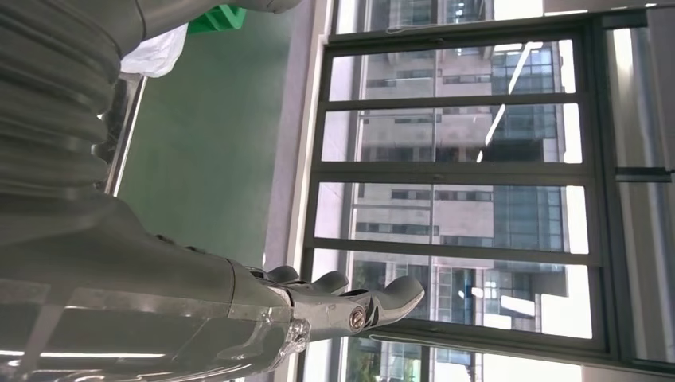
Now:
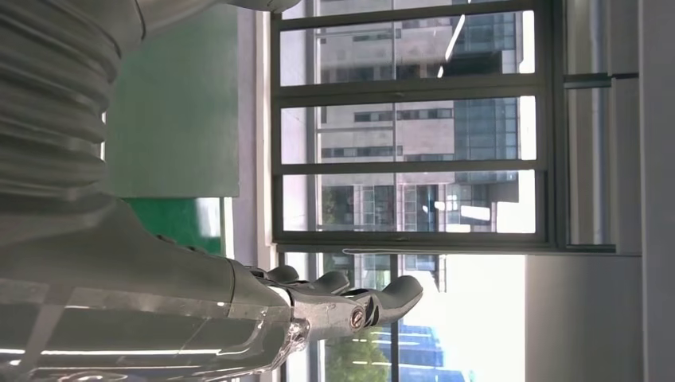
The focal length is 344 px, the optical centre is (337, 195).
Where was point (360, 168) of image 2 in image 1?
[395, 247]
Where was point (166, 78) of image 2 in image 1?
[205, 150]
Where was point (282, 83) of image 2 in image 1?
[323, 159]
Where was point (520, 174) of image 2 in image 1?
[569, 267]
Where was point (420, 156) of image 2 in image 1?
[457, 238]
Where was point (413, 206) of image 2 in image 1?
[448, 290]
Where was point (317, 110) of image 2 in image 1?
[355, 185]
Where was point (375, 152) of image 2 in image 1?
[410, 230]
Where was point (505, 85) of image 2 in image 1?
[549, 173]
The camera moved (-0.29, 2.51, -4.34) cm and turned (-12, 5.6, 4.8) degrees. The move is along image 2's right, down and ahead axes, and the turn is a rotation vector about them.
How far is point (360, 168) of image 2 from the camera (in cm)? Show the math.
Same point in image 1: (395, 247)
Lens distortion: small
Corrected for the turn = (395, 247) rotated by (12, -5.6, -4.8) degrees = (362, 171)
Disparity in y = 171 - 168 = 3 px, too small to triangulate
Depth by eye ≈ 269.6 cm
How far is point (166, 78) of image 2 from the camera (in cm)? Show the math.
Same point in image 1: (205, 150)
Lens distortion: small
Corrected for the turn = (205, 150) rotated by (12, -5.6, -4.8) degrees = (150, 84)
Disparity in x = 150 - 166 = -16 px
Pixels from centre = 150 - 337 = -187 px
Depth = (focal length × move right - pixels from centre × move ahead) / disparity = (344 × (-0.29) - (-187) × (-4.34)) / (-16) = (-99.76 - 811.58) / (-16) = -911.34 / (-16) = 57.0 cm
